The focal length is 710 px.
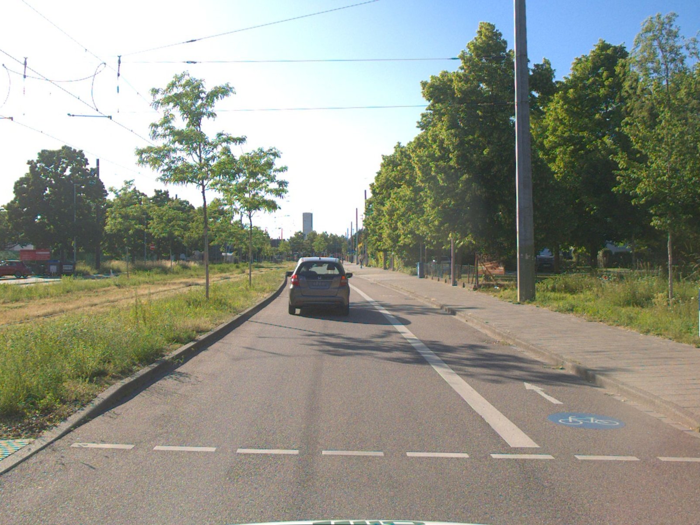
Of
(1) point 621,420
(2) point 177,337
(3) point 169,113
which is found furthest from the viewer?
(3) point 169,113

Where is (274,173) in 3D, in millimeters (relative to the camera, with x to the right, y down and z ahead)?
(-3142, -3571, 29449)

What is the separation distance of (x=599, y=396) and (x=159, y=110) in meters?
12.9

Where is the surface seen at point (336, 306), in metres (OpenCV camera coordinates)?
(-0.35, 1.06, 18.06)

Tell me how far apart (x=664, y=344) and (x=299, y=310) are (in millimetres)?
9357

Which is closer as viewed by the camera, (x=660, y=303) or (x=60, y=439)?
(x=60, y=439)

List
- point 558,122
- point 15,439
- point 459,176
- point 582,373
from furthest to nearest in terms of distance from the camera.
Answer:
point 558,122 → point 459,176 → point 582,373 → point 15,439

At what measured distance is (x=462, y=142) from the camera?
102 feet

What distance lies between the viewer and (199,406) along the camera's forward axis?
7.44m

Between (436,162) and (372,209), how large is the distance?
4043 cm

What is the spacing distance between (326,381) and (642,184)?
456 inches

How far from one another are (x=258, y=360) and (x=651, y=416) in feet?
18.5

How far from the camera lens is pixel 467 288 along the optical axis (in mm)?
31720

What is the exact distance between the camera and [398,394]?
8.30m

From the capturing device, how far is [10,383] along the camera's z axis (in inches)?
269

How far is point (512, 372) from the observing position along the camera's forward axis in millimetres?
10197

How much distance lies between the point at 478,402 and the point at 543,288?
18008 mm

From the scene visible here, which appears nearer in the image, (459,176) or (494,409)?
(494,409)

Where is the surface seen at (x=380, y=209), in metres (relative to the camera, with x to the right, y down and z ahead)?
(2.73, -4.46, 62.43)

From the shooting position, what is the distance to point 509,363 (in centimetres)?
1120

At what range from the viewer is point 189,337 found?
1194 cm

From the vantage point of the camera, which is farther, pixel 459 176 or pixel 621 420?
pixel 459 176

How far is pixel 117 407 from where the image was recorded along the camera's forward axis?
23.8 ft
